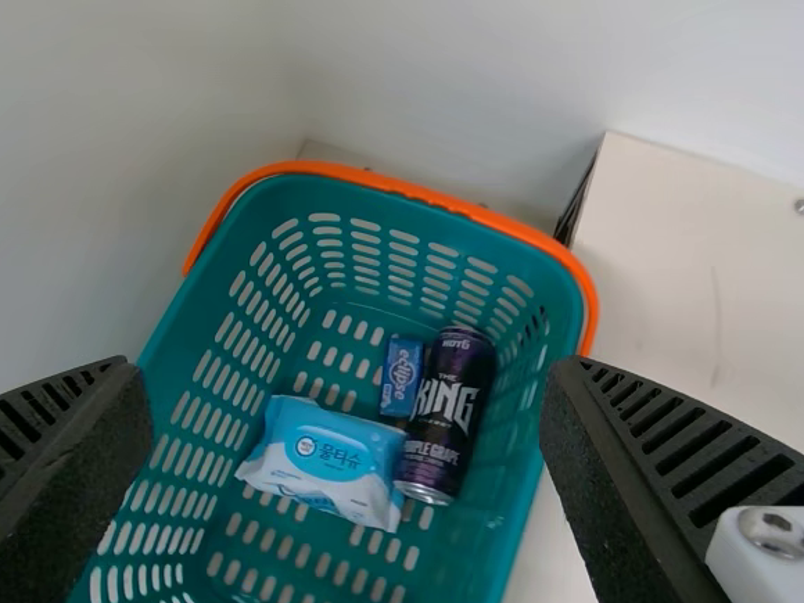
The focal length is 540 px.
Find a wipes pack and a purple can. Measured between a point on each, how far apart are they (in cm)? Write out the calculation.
Wipes pack: at (326, 462), depth ≈ 47.0 cm
Purple can: at (449, 413), depth ≈ 46.6 cm
Gap in the image plane ≈ 11.5 cm
Depth gap = 47.0 − 46.6 = 0.4 cm
Total distance = √(gap in the image plane² + depth gap²) = √(11.5² + 0.4²) = 11.5 cm
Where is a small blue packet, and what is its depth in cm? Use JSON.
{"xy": [401, 376], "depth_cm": 51.6}
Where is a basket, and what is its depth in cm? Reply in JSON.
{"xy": [495, 556], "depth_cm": 30.6}
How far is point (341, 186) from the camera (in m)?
0.409
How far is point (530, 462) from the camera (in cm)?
31.7
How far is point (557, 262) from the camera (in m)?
0.375
